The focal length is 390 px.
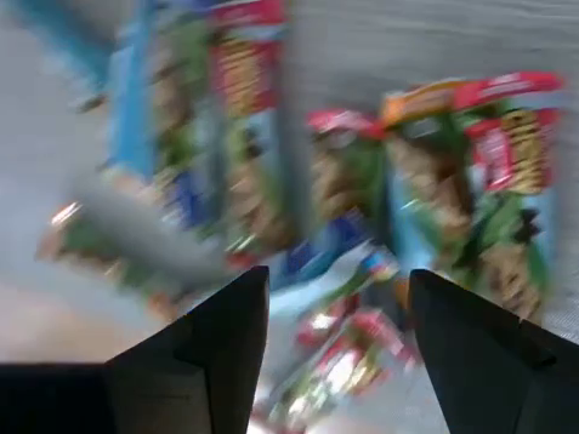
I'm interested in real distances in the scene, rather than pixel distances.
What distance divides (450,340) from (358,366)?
13.1cm

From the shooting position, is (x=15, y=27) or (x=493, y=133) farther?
(x=15, y=27)

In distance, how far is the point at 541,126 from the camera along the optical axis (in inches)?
5.86

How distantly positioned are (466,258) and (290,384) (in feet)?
0.441

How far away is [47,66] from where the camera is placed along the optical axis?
250 millimetres

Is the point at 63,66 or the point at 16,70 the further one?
the point at 16,70

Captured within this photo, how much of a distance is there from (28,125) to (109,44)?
0.313 feet

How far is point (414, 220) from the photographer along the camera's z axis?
0.573ft

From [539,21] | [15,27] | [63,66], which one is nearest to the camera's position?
[539,21]

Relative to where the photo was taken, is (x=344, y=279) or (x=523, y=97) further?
(x=344, y=279)

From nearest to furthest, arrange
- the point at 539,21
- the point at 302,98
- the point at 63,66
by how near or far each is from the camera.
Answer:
the point at 539,21, the point at 302,98, the point at 63,66

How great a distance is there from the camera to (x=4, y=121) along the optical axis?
281 mm

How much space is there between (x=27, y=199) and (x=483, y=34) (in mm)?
311

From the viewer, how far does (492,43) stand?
0.510 feet

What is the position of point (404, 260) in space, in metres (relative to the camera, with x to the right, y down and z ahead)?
(0.055, 0.020, 0.183)

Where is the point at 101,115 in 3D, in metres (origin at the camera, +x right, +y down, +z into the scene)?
(-0.115, -0.062, 0.247)

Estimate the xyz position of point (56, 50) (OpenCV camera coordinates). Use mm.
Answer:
(-128, -92, 224)

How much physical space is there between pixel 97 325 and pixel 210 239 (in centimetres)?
15.0

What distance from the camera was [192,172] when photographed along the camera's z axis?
0.215 m

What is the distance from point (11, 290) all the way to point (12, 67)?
18.5cm

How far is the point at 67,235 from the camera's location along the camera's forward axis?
0.917 ft

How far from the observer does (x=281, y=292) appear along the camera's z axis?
196 mm

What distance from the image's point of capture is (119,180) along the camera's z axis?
25.6 centimetres
